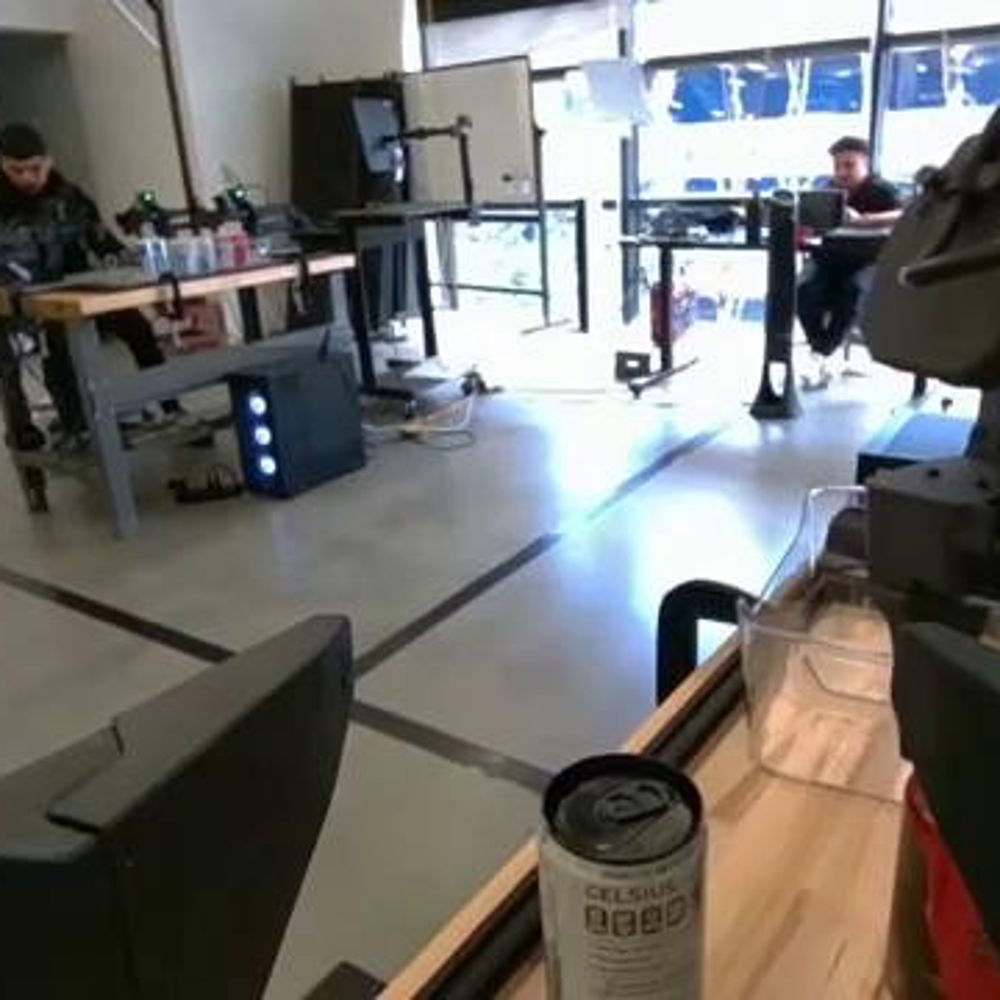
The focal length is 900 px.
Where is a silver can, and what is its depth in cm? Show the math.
Location: (623, 843)
Edges: (540, 877), (704, 877)
Size in the image = 704 - 540 = 164 px
Actual size: about 5.3 cm
Depth = focal length * actual size / size in the image = 900 * 5.3 / 164 = 29.1 cm
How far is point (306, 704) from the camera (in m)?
0.09
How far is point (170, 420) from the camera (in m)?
3.51
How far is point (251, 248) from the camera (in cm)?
342.0
